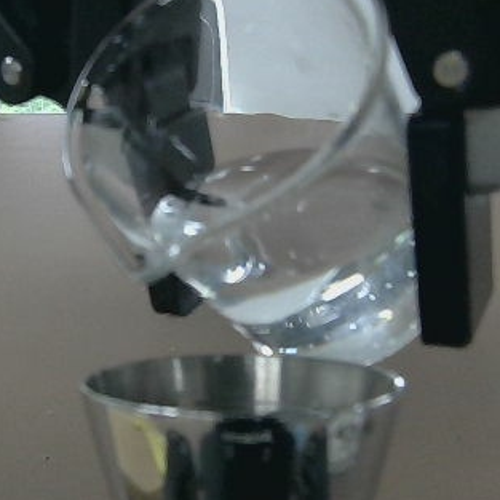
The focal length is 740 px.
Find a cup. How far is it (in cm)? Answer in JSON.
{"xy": [242, 462], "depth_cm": 9.1}
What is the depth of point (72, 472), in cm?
40.6
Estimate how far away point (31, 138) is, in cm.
103.0
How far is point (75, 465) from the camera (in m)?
0.41
